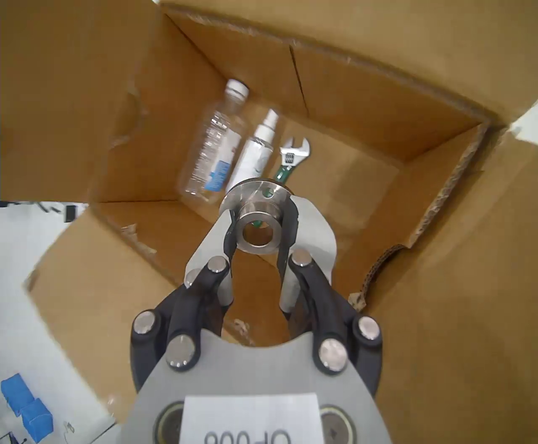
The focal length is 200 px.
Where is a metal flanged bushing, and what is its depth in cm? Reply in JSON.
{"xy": [257, 201], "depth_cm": 13.3}
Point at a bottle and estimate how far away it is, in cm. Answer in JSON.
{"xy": [257, 151], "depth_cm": 27.9}
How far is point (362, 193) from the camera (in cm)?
26.9
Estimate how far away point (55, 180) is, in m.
0.191
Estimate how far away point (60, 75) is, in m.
0.152
